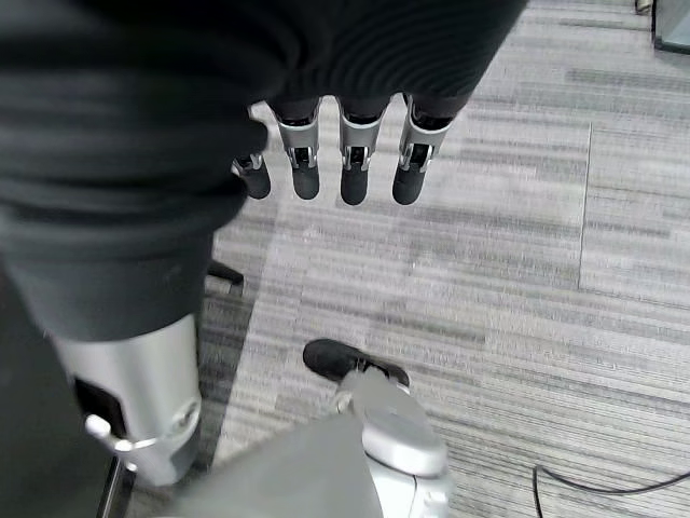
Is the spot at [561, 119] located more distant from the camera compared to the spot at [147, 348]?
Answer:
Yes
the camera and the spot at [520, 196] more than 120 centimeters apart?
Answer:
No
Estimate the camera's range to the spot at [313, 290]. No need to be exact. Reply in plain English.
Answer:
Roughly 62 centimeters.
